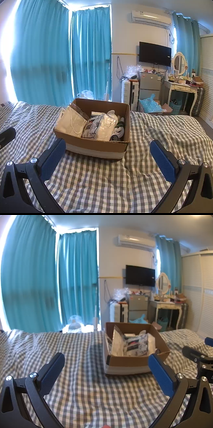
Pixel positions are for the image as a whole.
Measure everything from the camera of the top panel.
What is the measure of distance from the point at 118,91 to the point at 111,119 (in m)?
1.891

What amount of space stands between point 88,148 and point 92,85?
6.708 ft

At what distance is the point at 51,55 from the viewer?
1.333 meters

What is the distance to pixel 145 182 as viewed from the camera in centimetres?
20.6

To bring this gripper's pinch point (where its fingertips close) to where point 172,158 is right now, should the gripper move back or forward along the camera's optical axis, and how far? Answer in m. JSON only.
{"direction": "back", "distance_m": 0.064}

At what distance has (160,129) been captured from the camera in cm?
35.4

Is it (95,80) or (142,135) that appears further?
(95,80)

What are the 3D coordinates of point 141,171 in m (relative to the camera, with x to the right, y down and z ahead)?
(0.104, 0.198, 0.247)

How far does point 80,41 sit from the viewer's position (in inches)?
72.17

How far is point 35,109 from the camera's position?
53.7 cm

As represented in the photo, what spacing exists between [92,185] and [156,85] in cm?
178.1

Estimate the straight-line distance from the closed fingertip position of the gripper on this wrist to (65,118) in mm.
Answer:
195

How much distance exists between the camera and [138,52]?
1741 mm

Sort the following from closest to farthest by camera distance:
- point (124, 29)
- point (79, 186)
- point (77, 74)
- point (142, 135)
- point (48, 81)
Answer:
1. point (79, 186)
2. point (142, 135)
3. point (48, 81)
4. point (124, 29)
5. point (77, 74)

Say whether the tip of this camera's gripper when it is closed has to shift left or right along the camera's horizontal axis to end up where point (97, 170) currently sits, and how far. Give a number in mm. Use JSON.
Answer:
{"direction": "left", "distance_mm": 29}

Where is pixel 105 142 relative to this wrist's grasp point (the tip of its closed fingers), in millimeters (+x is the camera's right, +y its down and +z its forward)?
(-5, 47, 108)

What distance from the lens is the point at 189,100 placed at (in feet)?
5.587

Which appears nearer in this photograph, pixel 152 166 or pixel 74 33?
pixel 152 166

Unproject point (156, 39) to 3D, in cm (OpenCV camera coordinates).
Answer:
(100.0, -137.2, 155.0)

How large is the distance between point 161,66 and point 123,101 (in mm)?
1119

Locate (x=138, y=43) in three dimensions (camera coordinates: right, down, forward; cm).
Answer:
(61.5, -125.4, 166.7)

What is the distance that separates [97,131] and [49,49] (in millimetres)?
1652

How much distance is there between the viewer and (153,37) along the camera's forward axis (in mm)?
1540

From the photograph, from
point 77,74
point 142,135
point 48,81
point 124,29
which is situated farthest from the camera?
point 77,74

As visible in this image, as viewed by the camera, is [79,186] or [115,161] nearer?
[79,186]

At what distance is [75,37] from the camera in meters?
1.778

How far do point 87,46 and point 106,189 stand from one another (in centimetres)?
228.6
